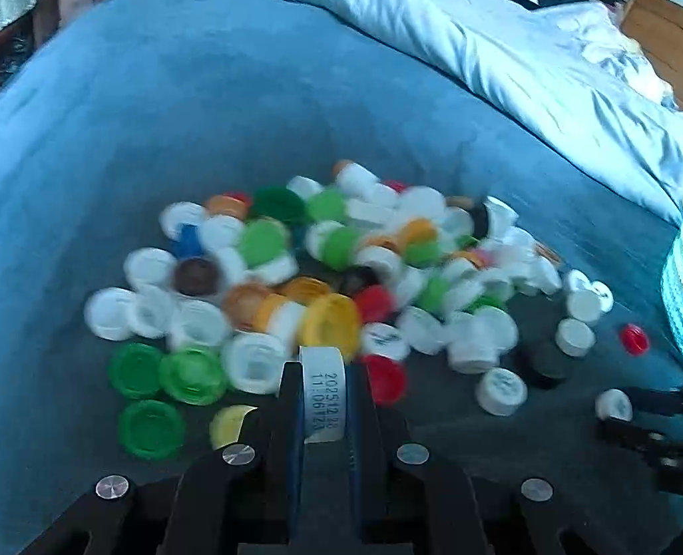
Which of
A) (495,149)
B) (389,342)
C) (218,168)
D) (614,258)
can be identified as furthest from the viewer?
(495,149)

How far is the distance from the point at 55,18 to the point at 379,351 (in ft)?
9.782

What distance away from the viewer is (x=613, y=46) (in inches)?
41.69

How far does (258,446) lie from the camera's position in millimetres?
84

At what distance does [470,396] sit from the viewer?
0.239 m

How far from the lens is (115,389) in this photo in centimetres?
19.1

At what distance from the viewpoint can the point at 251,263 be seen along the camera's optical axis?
0.244 meters

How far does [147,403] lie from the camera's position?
182mm

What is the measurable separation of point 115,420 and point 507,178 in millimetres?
491

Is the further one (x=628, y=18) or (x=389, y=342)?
(x=628, y=18)

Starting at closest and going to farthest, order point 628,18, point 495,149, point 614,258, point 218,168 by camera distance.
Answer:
point 218,168, point 614,258, point 495,149, point 628,18

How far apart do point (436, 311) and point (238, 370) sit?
0.442 ft

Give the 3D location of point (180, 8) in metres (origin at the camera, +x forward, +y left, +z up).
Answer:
(0.714, 0.349, 0.600)

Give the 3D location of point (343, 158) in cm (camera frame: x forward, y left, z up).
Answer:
(40.8, -0.3, 12.2)

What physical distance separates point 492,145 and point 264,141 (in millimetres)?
337

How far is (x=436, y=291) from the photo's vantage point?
0.875 feet

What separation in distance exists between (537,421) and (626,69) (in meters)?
1.261

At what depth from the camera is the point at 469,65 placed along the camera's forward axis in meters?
0.654

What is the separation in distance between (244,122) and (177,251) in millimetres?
222

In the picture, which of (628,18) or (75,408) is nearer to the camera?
(75,408)

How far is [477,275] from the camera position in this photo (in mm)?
283

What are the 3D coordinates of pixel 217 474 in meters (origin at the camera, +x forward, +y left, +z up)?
(0.071, 0.024, -0.039)

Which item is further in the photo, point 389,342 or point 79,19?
point 79,19
